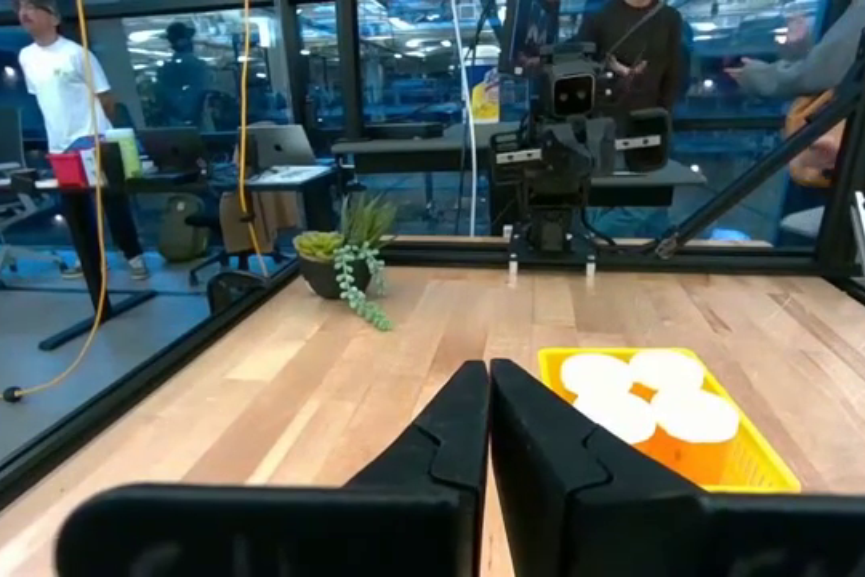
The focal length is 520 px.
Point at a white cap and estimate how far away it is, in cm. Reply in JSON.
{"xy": [622, 414], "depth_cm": 30.5}
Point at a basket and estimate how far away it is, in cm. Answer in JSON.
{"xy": [756, 472], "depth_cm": 27.6}
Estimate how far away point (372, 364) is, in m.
0.51
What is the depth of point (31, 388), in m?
2.21
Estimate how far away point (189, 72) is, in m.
3.40
